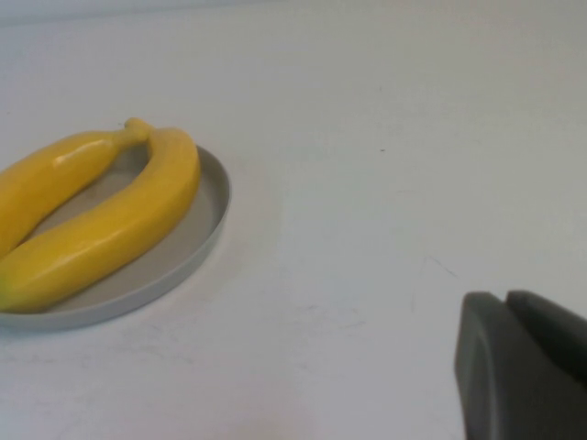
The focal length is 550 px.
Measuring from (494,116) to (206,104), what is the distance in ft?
0.82

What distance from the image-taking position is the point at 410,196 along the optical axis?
1.260 ft

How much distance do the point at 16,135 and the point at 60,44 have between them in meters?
0.19

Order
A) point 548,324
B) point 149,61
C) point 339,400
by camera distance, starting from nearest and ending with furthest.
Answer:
point 548,324
point 339,400
point 149,61

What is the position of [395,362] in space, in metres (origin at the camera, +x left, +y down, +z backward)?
(-0.056, 0.069, -0.282)

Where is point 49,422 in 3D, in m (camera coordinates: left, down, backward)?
(0.113, 0.094, -0.267)

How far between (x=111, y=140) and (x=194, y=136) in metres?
0.08

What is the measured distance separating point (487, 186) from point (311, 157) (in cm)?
13.1

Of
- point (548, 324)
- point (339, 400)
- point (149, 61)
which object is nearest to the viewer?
point (548, 324)

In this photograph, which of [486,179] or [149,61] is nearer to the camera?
[486,179]

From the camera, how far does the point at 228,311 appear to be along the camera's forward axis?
314 mm

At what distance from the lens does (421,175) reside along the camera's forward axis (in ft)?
1.32

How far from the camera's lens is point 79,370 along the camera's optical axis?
28.9 centimetres

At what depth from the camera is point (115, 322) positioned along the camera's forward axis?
313 millimetres

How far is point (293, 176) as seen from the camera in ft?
1.35

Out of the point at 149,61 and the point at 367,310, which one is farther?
the point at 149,61

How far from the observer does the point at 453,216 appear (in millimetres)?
365

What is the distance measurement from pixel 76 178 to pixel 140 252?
0.09 metres

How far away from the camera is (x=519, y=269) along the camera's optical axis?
324mm

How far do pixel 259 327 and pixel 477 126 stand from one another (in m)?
0.26

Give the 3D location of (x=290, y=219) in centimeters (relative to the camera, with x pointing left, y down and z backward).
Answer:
(-0.3, -0.5, -37.3)

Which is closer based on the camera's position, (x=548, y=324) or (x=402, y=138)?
(x=548, y=324)

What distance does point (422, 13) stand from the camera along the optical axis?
0.66 meters
